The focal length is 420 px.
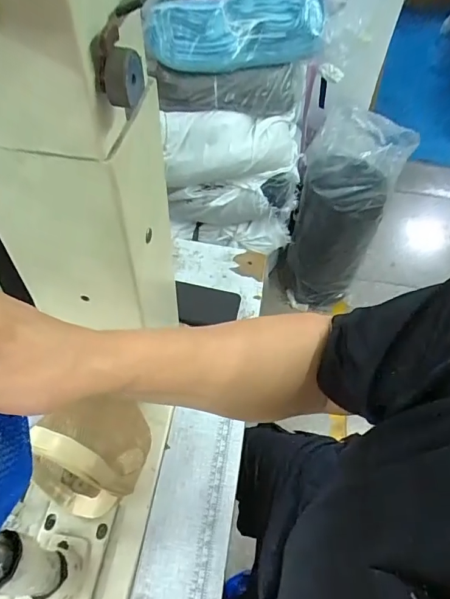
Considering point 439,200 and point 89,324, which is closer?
point 89,324

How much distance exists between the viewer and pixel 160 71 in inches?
44.13

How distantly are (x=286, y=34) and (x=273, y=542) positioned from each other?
103.8 centimetres

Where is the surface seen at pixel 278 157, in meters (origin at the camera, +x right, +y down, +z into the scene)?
(0.156, -0.416, 1.253)

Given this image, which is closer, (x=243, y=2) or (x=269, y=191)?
(x=243, y=2)

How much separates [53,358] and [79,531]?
17.45 inches

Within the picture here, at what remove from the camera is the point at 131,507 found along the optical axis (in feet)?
1.934

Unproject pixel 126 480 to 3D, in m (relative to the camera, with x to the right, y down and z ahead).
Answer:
(-0.124, 0.229, 0.532)

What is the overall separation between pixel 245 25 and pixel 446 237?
4.666 feet

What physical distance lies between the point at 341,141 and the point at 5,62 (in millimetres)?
1092

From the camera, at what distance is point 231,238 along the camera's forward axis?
1.451 metres

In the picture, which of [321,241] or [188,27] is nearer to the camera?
[188,27]

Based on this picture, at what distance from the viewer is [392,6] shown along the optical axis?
45.65 inches

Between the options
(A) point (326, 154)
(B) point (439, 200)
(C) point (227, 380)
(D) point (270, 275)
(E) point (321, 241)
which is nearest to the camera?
(C) point (227, 380)

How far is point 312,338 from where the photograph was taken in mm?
357

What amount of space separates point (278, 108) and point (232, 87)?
0.135 metres

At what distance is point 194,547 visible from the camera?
0.573 metres

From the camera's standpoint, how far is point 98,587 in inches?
21.07

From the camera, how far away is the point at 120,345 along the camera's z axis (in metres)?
0.265

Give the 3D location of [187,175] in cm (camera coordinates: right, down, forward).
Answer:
(-11.2, -37.3, 129.0)

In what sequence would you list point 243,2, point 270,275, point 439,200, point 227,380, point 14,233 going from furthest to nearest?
point 439,200, point 270,275, point 243,2, point 14,233, point 227,380

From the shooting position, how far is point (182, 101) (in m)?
1.182

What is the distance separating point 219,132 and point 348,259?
605 millimetres
